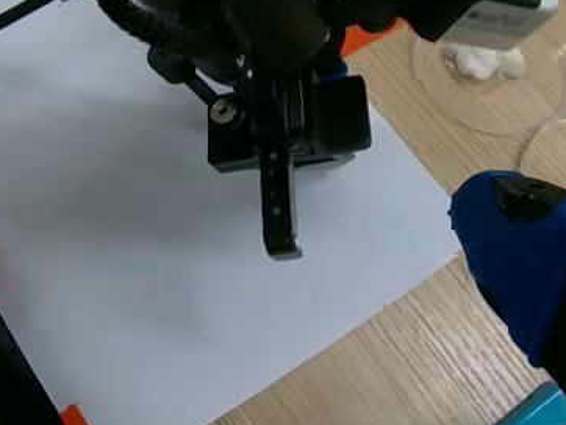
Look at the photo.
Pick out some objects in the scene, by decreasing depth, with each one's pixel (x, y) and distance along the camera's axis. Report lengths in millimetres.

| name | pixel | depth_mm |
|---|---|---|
| white cotton ball | [513, 63] | 337 |
| white cotton ball | [476, 63] | 332 |

